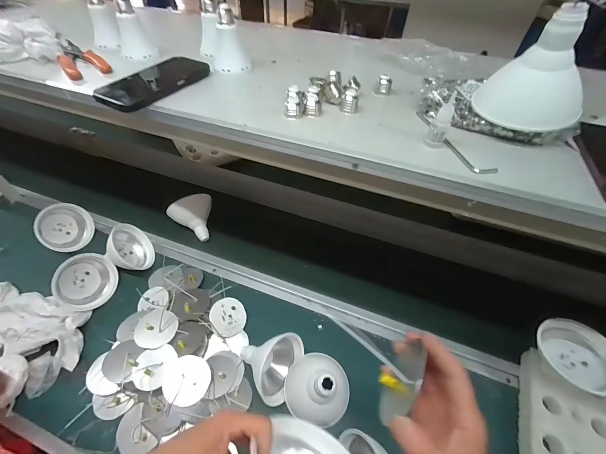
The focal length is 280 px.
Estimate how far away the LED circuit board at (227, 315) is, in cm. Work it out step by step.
Edges: (228, 296), (228, 338)
Real span ≈ 8.4 cm
Span in the image = 338 − 296 = 42 px
Distance = focal length × real span ÷ span in the image = 280 × 8.4 ÷ 42 = 56.0 cm
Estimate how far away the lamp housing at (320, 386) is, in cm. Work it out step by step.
Edges: (318, 352), (318, 426)
Real span ≈ 12.2 cm
Span in the image = 426 − 352 = 74 px
Distance = focal length × real span ÷ span in the image = 280 × 12.2 ÷ 74 = 46.2 cm
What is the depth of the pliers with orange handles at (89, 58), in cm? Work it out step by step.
Edges: (60, 46), (112, 70)
Real span ≈ 10.1 cm
Span in the image = √((112 − 60)² + (70 − 46)²) = 57 px
Distance = focal length × real span ÷ span in the image = 280 × 10.1 ÷ 57 = 49.6 cm
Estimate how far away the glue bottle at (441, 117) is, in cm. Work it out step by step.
Edges: (453, 92), (429, 147)
Real span ≈ 6.9 cm
Span in the image = √((453 − 429)² + (147 − 92)²) = 60 px
Distance = focal length × real span ÷ span in the image = 280 × 6.9 ÷ 60 = 32.2 cm
